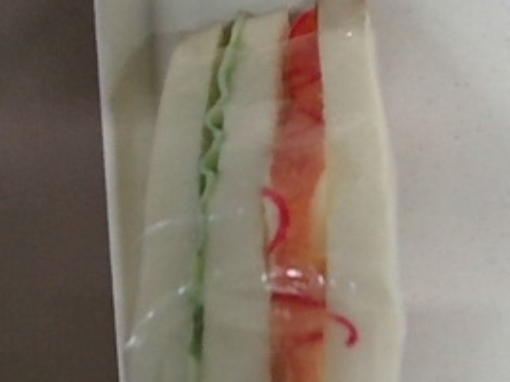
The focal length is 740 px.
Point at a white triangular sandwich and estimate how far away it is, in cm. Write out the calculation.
Pixel: (264, 310)
Endpoints: (128, 321), (405, 321)
Span in pixels = 405 − 128 = 277 px
Physical span ≈ 4.9 cm
Distance = focal length × physical span ÷ span in pixels = 740 × 4.9 ÷ 277 = 13.1 cm
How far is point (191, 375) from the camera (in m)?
0.12
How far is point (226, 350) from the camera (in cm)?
12.4
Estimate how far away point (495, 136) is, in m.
0.20
